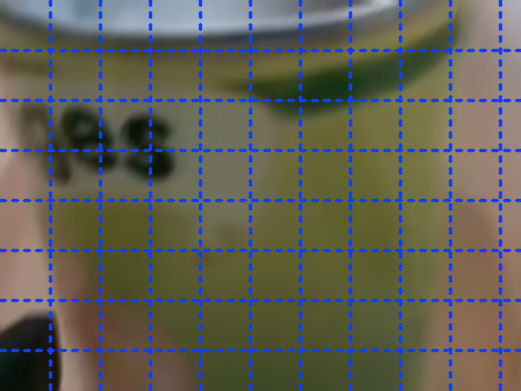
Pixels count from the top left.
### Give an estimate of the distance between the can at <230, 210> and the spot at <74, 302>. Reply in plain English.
The 3D distance between the can at <230, 210> and the spot at <74, 302> comes to 3.4 centimeters.

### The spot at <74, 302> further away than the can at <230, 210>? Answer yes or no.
yes

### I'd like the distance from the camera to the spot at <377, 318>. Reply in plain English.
From the lens, the spot at <377, 318> is about 10.5 centimeters away.

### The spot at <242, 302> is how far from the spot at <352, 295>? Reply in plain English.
Going straight from the spot at <352, 295> to the spot at <242, 302> covers 1.5 centimeters.

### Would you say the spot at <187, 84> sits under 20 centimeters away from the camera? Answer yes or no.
yes

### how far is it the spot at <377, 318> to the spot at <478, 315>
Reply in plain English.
In the real scene, the spot at <377, 318> and the spot at <478, 315> are separated by 7.9 centimeters, point to point.

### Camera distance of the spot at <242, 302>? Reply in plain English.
Relative to the camera, the spot at <242, 302> sits at a depth of 9.4 centimeters.

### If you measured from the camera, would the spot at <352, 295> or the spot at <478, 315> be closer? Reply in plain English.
Weighing the spot at <352, 295> against the spot at <478, 315> for camera distance, the nearer is the spot at <352, 295>.

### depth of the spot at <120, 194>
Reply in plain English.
The photo places the spot at <120, 194> at a depth of 8.7 centimeters.

